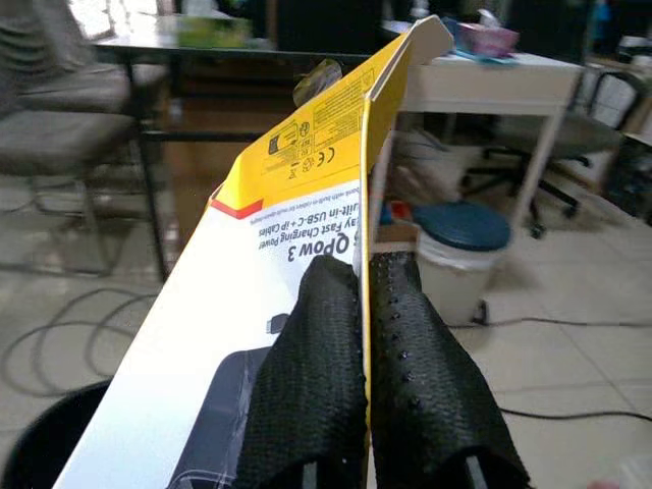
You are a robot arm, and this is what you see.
Query: How long would a straight line from the surface at (348, 308) to the surface at (28, 437) be? (Unit: cm) Round it. Return JSON.
Result: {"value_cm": 70}
Query: Which of these is closer to the viewer: the surface at (348, 308) or the surface at (28, 437)? Return JSON.
Result: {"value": "surface at (348, 308)"}
Query: What distance is the surface at (229, 32) from the camera at? (Unit: cm) Round it. Return JSON.
Result: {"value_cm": 94}
